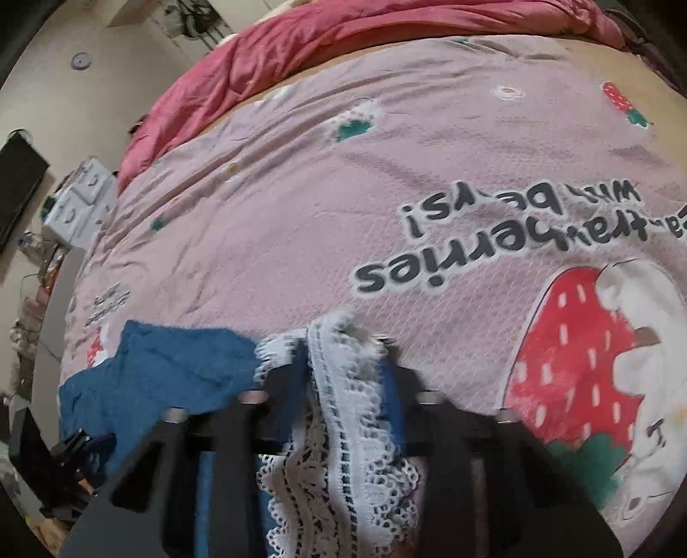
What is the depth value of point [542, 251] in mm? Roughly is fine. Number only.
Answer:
99
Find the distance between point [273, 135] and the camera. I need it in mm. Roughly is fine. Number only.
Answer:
258
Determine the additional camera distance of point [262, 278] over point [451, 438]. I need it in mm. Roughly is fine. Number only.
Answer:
118
